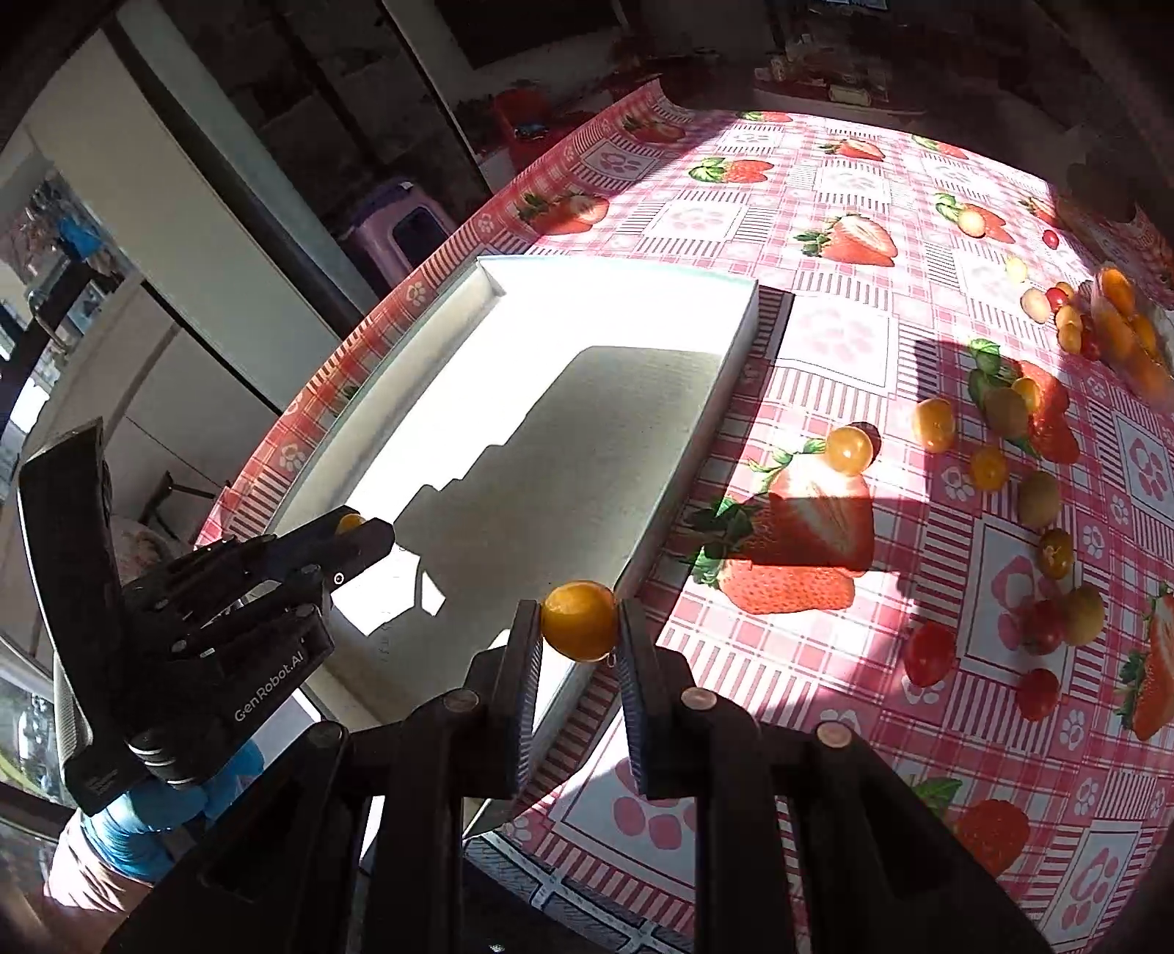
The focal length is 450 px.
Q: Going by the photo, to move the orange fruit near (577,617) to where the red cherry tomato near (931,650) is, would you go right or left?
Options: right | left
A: right
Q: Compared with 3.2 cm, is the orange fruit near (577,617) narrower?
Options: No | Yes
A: Yes
